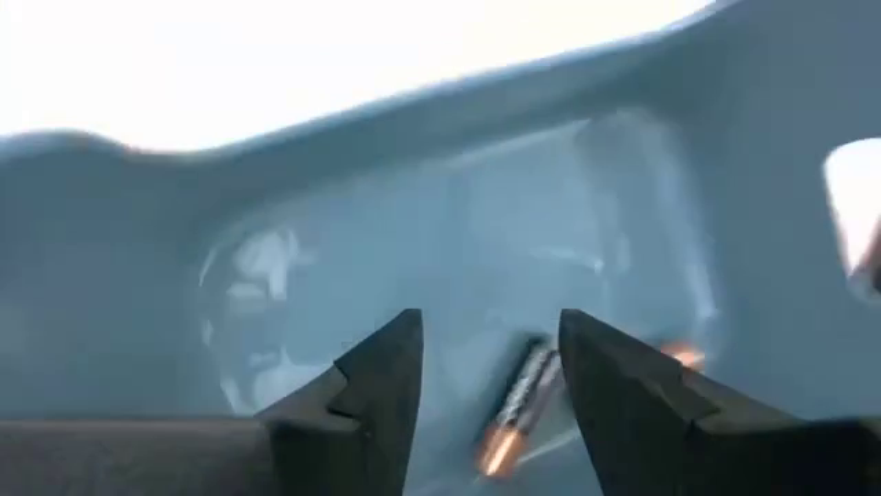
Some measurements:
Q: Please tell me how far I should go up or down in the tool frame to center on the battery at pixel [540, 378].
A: down: 41 millimetres
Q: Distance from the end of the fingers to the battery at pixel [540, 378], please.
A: around 60 millimetres
